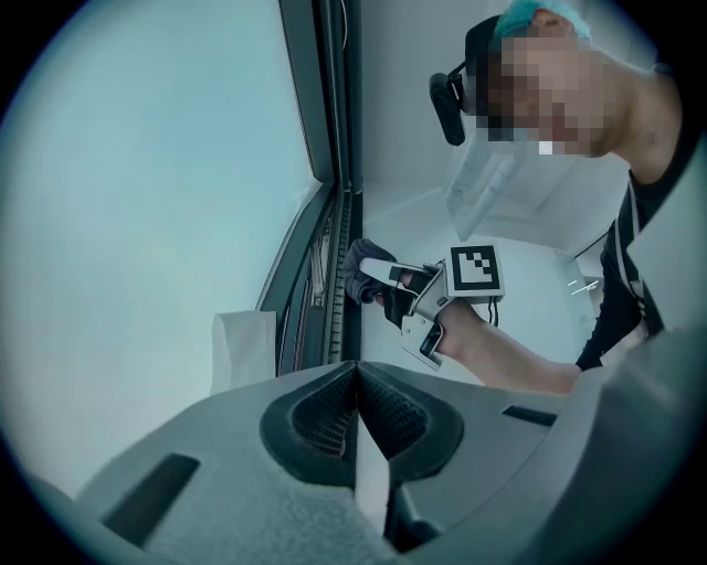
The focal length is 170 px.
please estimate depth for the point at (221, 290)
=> ~18.0 cm.
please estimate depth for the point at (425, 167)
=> ~42.6 cm.
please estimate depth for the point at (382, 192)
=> ~47.0 cm.
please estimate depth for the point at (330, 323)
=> ~25.6 cm.
